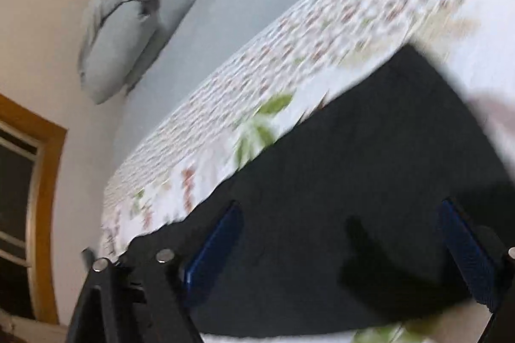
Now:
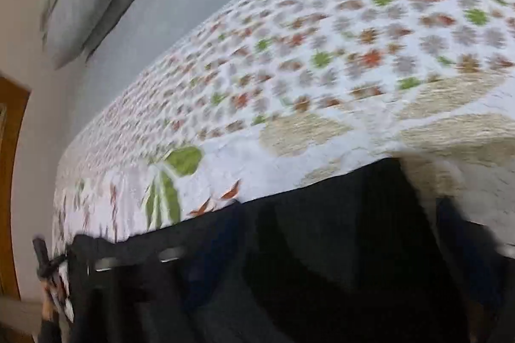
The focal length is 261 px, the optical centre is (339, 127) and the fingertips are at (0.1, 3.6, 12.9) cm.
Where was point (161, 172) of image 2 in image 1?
[250, 125]
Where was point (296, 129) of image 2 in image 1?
[360, 55]
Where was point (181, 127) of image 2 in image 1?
[268, 88]
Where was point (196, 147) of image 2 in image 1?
[287, 92]
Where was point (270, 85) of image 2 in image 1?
[337, 41]
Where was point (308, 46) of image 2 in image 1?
[356, 17]
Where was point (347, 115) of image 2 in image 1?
[386, 42]
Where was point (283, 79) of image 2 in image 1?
[345, 36]
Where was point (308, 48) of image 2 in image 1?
[356, 18]
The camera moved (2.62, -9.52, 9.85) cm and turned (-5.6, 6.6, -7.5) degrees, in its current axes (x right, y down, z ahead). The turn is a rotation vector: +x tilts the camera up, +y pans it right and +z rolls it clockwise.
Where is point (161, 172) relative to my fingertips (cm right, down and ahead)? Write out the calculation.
In image 1: (250, 125)
Lens distortion: too large to triangulate
Depth ~ 20.5 cm
Right of the camera ~ -17.2 cm
Down from the camera ~ 4.3 cm
From the fingertips = (right, down, depth) - fingertips = (-17.2, 4.3, 20.5) - (0.1, 3.6, 12.9) = (-17.3, 0.7, 7.6) cm
Between the fingers? no
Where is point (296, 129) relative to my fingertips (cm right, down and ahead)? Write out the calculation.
In image 1: (360, 55)
Lens distortion: small
With the camera's turn undone = (360, 55) rotated by (5.6, -6.6, 7.5) degrees = (341, 29)
Shift in y = 29 - 129 = -100 px
Pixels from centre = 29 - 127 = -98 px
Depth = (focal length * move down - pixels from centre * move ahead) / shift = (261 * (-9.52) - (-98) * 9.85) / (-100) = (-2484.72 - (-965.3)) / (-100) = -1519.42 / (-100) = 15.2 cm
Right of the camera = (x - centre x) * depth / focal length = (296 - 339) * 15.2 / 261 = -2.5 cm
Down from the camera = (y - centre y) * depth / focal length = (129 - 127) * 15.2 / 261 = 0.1 cm
From the fingertips = (right, down, depth) - fingertips = (-2.5, 0.1, 15.2) - (0.1, 3.6, 12.9) = (-2.6, -3.5, 2.3) cm
Between the fingers? no
